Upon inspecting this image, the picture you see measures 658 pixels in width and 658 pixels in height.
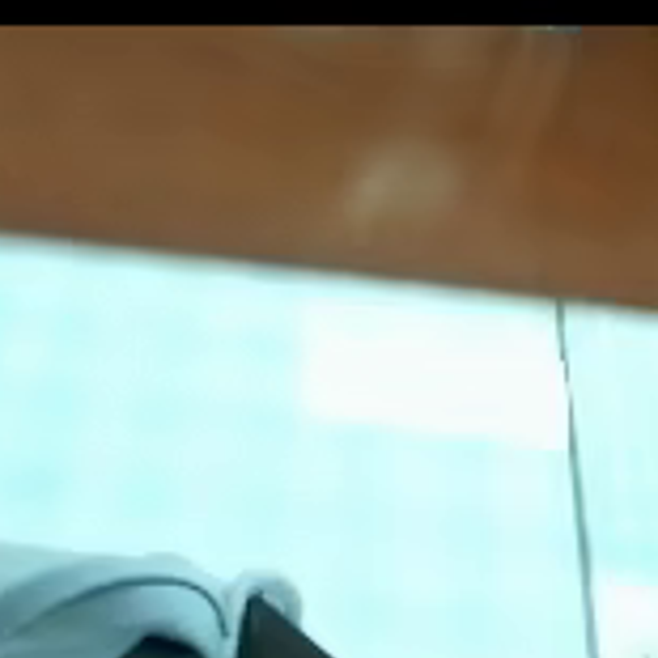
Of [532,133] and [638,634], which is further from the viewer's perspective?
[532,133]

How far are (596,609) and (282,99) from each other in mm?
503

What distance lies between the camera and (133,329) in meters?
0.729

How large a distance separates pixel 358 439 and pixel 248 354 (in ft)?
0.346

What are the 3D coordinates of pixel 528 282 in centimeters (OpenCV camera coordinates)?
(15.9, -3.6, 81.6)

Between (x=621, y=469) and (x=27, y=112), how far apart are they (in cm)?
55.8

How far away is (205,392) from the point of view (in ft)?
2.350

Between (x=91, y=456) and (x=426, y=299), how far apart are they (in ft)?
0.966

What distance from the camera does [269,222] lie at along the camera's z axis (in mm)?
809

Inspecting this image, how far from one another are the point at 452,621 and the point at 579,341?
262 mm

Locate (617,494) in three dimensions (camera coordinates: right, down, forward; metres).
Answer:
(0.206, 0.120, 0.720)

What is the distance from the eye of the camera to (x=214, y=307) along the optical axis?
754 mm

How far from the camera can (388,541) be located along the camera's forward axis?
2.185 ft

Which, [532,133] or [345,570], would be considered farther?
[532,133]

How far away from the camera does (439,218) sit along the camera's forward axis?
0.842 m

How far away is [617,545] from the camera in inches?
27.35

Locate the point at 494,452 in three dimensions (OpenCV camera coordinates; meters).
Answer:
(0.120, 0.090, 0.722)

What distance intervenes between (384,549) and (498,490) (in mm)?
99

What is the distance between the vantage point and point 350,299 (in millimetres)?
781

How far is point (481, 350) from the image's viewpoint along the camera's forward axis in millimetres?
774
